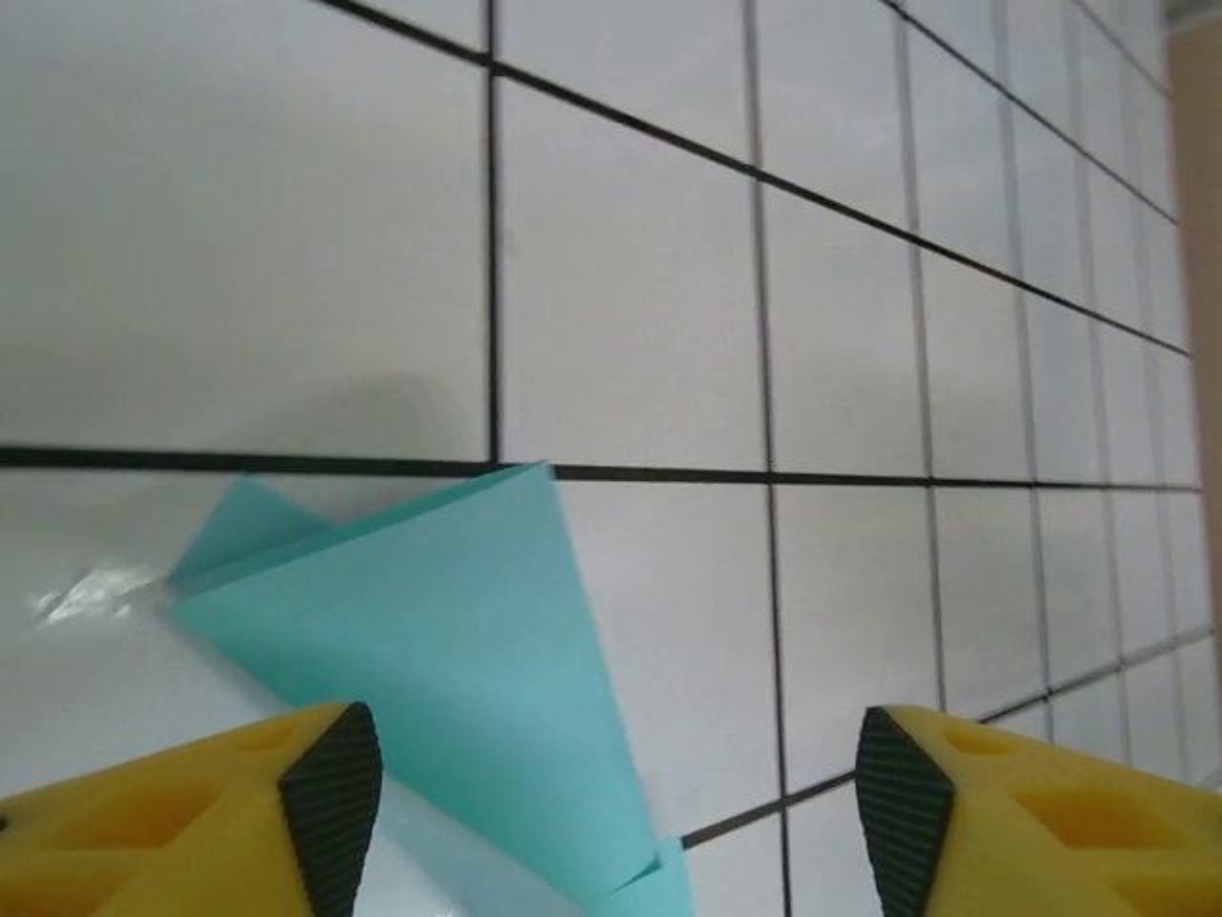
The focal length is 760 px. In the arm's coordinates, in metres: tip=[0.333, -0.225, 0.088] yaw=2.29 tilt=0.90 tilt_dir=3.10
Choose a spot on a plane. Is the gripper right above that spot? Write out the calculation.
Plane: pixel (424, 660)
Going straight down, the gripper lands at: (405, 684)
Offset right in the image ≈ 0.003 m
Offset up in the image ≈ 0.004 m
Image right, in the arm's axes = (cos(yaw), sin(yaw)) = (cos(2.29), sin(2.29)) = (-0.659, 0.752)
Image up, in the arm's axes = (-sin(yaw), cos(yaw)) = (-0.752, -0.659)
Move = offset right * image right + offset up * image up = 0.003 * (-0.659, 0.752) + 0.004 * (-0.752, -0.659) = (-0.005, 0.000) m
Target = tip + move = (0.333, -0.225) + (-0.005, 0.000) = (0.328, -0.225) m
Length of the move = sqrt((-0.005)^2 + 0.000^2) = 0.005 m
Lined up (within 0.02 m)? 0.005 < 0.02, so yes
